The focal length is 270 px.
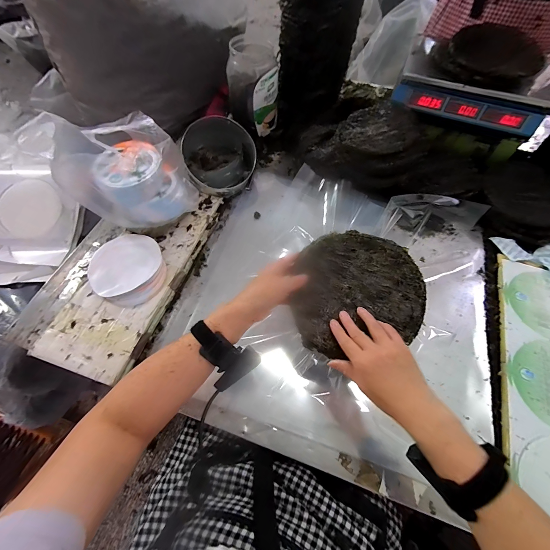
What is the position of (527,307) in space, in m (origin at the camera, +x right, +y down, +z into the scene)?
(0.506, 0.064, 0.535)

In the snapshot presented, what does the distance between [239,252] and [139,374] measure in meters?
0.34

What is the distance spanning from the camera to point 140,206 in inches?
21.42

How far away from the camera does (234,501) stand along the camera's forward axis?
39.5 cm

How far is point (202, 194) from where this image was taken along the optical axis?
0.68 m

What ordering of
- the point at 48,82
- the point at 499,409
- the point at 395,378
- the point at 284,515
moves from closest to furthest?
the point at 395,378 < the point at 284,515 < the point at 499,409 < the point at 48,82

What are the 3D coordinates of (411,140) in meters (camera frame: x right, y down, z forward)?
(0.307, -0.303, 0.600)

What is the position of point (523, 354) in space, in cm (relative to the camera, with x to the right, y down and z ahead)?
(45.3, 14.5, 48.7)

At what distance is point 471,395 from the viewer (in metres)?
0.47

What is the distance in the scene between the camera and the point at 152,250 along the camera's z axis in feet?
1.85

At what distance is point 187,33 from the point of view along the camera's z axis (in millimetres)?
715

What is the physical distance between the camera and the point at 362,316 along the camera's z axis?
39.4 centimetres

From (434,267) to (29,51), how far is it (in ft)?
5.92

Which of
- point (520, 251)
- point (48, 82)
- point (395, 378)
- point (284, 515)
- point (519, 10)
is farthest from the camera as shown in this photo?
point (48, 82)

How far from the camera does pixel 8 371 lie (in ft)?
1.95

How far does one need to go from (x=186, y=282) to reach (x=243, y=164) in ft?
1.26

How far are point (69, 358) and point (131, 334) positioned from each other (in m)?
0.11

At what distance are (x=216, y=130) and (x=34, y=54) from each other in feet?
3.64

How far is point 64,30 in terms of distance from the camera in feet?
2.42

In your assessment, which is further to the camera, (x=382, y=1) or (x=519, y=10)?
(x=382, y=1)

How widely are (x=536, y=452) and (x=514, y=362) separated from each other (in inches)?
5.43

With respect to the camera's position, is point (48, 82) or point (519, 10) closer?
point (519, 10)

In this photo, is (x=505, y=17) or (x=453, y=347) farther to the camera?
(x=505, y=17)
